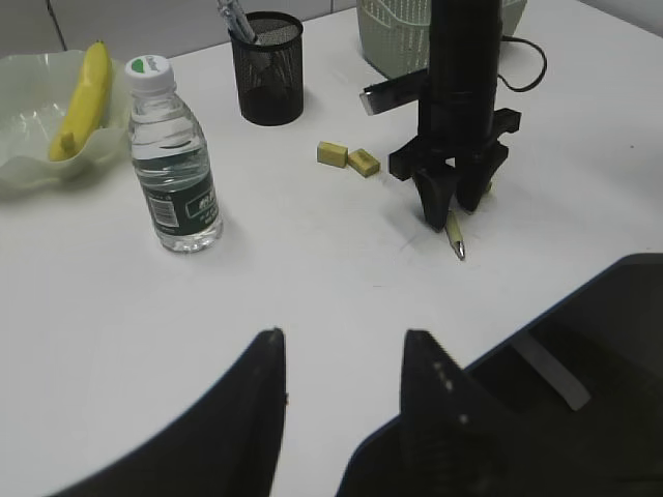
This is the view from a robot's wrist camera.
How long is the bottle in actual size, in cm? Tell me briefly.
close to 17.2 centimetres
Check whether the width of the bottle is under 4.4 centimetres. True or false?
false
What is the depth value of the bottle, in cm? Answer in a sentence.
That's 39.3 centimetres.
